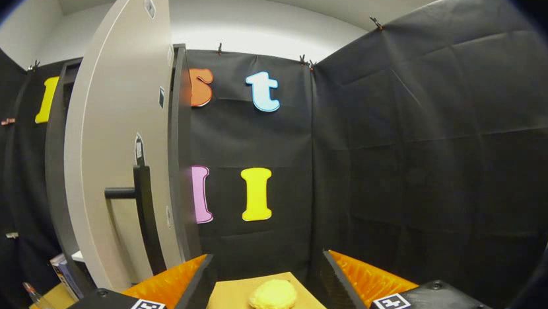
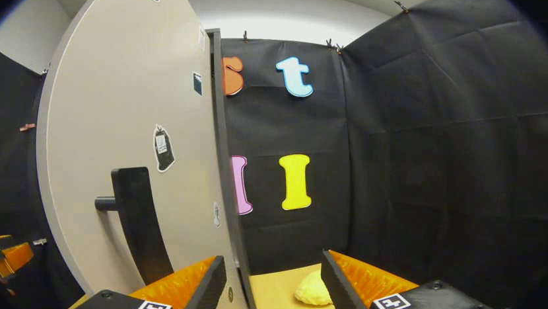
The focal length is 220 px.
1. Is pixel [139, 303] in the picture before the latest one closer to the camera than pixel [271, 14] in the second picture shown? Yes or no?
Yes
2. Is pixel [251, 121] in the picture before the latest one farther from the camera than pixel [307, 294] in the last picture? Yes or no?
Yes
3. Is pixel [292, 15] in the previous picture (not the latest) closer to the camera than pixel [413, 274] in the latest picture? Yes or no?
No
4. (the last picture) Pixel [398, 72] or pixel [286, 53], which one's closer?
pixel [398, 72]
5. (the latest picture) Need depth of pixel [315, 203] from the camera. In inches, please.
47.8
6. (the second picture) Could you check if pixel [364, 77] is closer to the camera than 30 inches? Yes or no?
No
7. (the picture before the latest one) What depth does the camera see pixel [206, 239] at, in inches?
42.4
